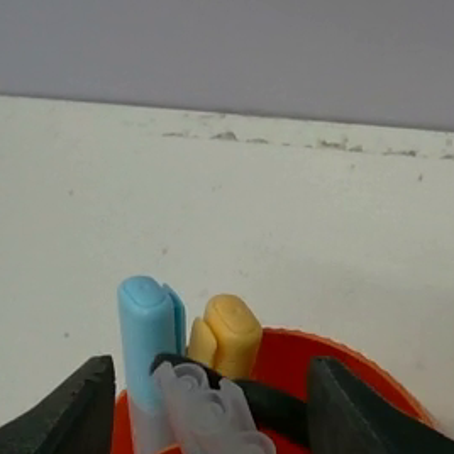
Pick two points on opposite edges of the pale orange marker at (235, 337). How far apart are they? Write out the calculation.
Actual size ≈ 2.0 cm
Endpoints: (194, 324), (260, 345)
Apparent size = √((260 - 194)² + (345 - 324)²) = 69 px
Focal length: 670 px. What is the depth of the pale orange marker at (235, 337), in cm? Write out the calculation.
Depth = focal length · actual size / apparent size = 670 · 2.0 / 69 = 19.4 cm
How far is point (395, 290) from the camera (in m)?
0.314
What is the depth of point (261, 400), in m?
0.170
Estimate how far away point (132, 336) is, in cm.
19.0
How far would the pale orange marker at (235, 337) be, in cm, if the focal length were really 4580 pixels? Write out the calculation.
Depth = focal length · actual size / apparent size = 4580 · 2.0 / 69 = 132.8 cm
